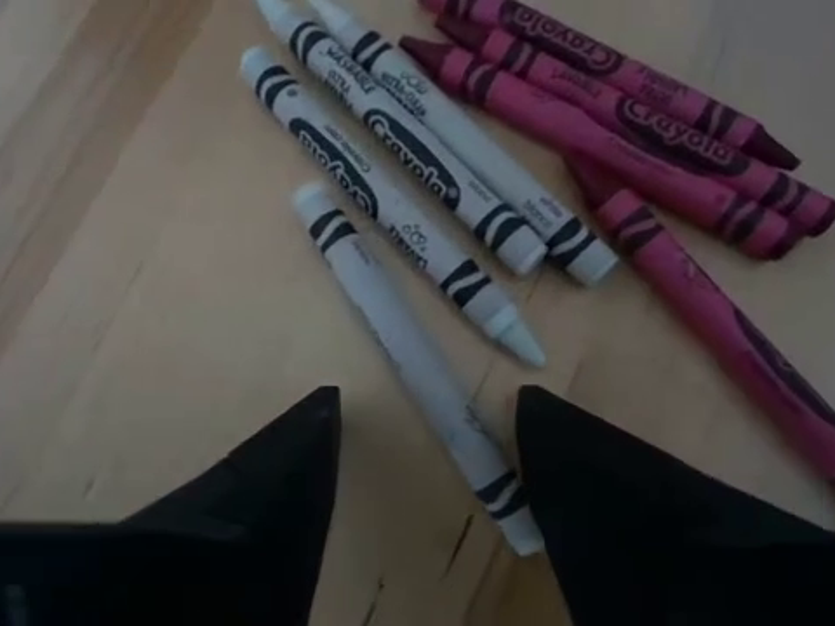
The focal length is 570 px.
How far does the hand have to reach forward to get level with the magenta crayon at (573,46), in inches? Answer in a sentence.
The axial distance from the jaws to the magenta crayon at (573,46) is 1.5 in.
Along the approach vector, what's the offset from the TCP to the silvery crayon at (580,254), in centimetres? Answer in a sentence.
Ignoring sideways offset, the silvery crayon at (580,254) is ahead of the fingertips along the approach axis by 1.3 cm.
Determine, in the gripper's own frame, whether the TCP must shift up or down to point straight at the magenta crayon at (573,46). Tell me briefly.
It's up in the gripper's frame.
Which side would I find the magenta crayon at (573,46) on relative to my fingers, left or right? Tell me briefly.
The magenta crayon at (573,46) lies to the gripper's right.
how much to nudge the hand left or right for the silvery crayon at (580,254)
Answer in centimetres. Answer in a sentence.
Compared with the fingertips, the silvery crayon at (580,254) sits off to the side by 2.9 cm right.
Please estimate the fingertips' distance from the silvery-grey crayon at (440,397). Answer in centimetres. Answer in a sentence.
The gap between the jaw tips and the silvery-grey crayon at (440,397) is about 0.4 cm.
